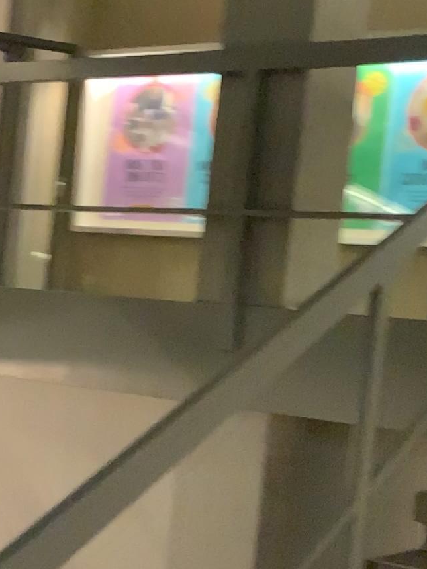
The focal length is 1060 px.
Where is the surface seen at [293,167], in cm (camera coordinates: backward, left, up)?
(-374, -28, 41)

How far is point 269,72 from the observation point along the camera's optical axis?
12.2 feet

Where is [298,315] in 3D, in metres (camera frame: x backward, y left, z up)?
(-2.26, -0.18, -0.07)

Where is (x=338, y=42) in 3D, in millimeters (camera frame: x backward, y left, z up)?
(-3656, -426, 815)

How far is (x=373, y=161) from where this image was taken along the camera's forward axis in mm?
3827

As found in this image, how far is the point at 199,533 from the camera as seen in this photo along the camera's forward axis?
12.2ft

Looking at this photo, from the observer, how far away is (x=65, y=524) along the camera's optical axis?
5.26ft

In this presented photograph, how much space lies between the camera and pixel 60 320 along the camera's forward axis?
4.20 metres

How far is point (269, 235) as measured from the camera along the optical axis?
3770 mm

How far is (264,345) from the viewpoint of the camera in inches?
83.3

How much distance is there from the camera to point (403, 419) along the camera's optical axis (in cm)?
323

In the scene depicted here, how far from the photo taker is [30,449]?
4.56 metres
